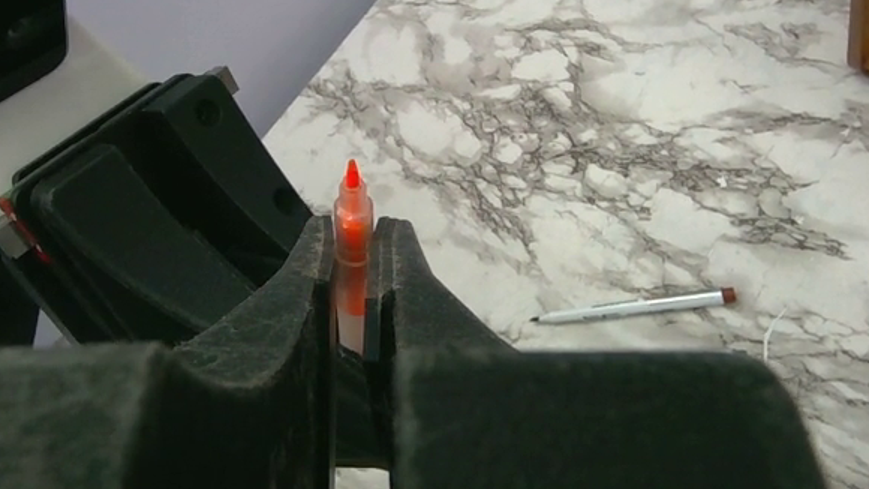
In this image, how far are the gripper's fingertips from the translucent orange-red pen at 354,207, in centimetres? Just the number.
2.2
